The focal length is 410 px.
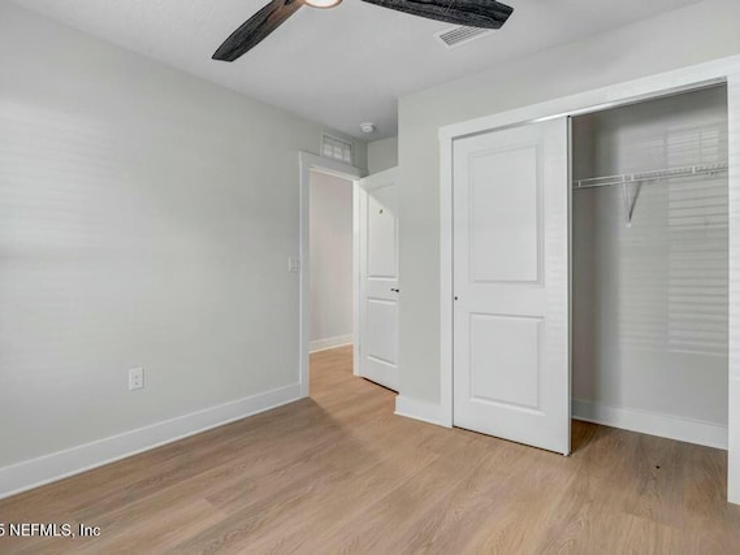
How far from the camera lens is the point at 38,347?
6.96 feet

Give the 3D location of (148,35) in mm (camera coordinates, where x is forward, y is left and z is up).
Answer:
(2303, 1230, 1347)

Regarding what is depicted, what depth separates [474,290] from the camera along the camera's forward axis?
2.79 metres

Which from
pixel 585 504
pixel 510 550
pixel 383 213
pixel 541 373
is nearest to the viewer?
pixel 510 550

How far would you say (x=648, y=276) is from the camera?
278 centimetres

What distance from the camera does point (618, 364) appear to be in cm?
291

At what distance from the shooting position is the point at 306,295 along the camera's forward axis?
360cm

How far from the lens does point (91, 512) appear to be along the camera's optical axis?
1.88 m

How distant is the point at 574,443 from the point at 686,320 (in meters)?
1.07

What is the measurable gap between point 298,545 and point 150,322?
163cm

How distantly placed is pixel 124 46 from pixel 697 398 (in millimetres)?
4105

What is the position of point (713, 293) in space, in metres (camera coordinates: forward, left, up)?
(2.55, -2.12, -0.10)

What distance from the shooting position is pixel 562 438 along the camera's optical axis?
2435 millimetres

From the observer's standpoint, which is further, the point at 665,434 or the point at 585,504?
the point at 665,434

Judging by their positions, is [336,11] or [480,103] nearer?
[336,11]

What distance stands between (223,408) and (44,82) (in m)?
2.21

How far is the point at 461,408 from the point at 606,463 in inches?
35.0

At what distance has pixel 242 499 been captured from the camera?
199 centimetres

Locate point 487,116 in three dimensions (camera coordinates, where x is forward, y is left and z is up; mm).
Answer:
(2731, -775, 1066)

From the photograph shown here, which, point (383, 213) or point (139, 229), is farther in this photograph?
point (383, 213)

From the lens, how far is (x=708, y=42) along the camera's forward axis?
2042 millimetres

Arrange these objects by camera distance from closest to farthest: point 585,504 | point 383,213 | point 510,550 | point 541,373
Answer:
point 510,550
point 585,504
point 541,373
point 383,213

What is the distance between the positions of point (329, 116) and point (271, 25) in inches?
73.5
